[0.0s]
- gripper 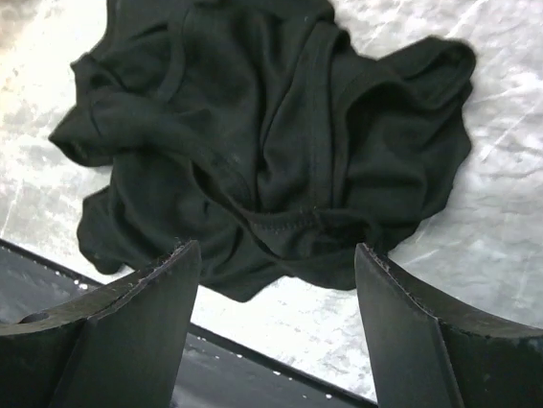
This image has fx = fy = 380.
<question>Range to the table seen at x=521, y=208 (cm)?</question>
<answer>24.4</answer>
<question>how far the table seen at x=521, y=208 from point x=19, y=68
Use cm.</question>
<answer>42.0</answer>
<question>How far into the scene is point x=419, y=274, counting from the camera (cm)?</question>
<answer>25.9</answer>
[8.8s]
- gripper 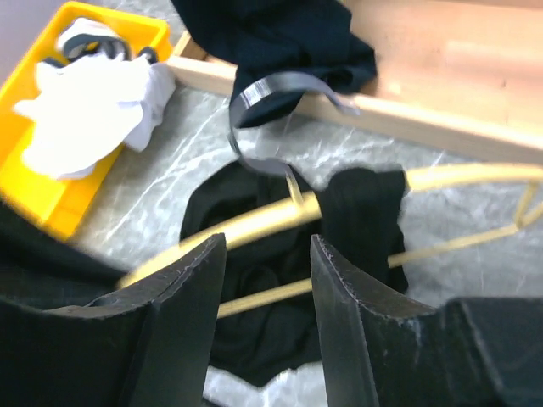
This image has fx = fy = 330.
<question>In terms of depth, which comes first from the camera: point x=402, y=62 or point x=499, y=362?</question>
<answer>point x=499, y=362</answer>
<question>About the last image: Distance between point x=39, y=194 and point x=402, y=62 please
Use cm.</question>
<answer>58.5</answer>
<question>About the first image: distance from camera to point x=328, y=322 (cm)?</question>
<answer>27.3</answer>
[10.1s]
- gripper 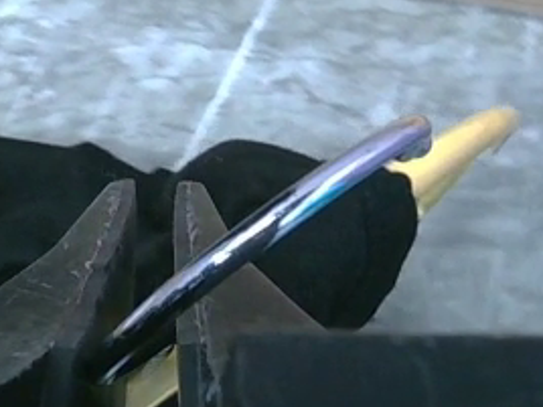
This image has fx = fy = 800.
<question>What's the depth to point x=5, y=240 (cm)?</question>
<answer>27.5</answer>
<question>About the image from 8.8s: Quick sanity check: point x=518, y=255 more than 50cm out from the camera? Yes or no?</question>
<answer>no</answer>
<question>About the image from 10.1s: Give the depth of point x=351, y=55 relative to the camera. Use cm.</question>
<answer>36.9</answer>
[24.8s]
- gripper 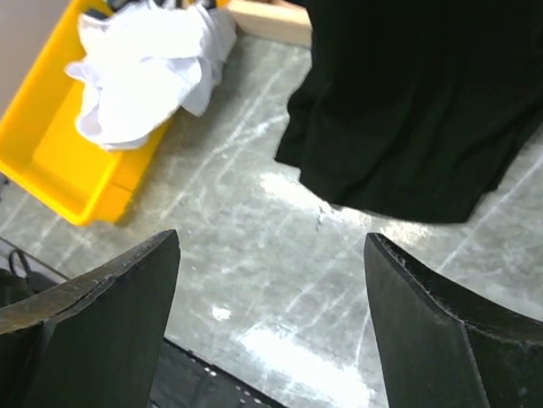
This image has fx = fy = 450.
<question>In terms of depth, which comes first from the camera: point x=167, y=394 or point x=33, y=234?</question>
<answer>point x=167, y=394</answer>
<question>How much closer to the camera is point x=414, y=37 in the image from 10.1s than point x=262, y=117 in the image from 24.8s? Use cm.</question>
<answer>15.4</answer>
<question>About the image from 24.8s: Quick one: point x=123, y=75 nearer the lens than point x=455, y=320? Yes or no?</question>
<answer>no</answer>
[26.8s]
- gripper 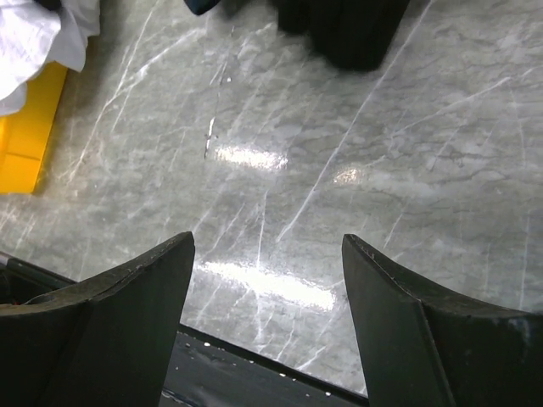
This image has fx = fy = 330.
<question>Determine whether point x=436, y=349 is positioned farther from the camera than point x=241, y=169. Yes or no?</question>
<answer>no</answer>
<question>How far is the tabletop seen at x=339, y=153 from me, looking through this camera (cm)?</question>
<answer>29.2</answer>
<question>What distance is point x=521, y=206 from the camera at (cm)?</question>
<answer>23.8</answer>
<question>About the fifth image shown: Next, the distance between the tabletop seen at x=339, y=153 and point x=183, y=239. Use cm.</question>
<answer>19.1</answer>
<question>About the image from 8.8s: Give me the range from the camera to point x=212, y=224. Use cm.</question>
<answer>40.6</answer>
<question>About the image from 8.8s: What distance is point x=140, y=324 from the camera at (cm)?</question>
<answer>6.3</answer>
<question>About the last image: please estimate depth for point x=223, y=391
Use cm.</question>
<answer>30.8</answer>
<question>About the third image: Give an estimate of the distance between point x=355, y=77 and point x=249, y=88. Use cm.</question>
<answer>5.0</answer>
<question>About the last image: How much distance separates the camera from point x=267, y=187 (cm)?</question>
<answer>31.5</answer>
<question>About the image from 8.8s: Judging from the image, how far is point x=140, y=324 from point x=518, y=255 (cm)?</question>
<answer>39.5</answer>
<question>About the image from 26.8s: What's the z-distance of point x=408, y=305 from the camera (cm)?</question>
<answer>7.4</answer>
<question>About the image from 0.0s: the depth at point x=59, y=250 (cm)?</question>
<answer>32.8</answer>
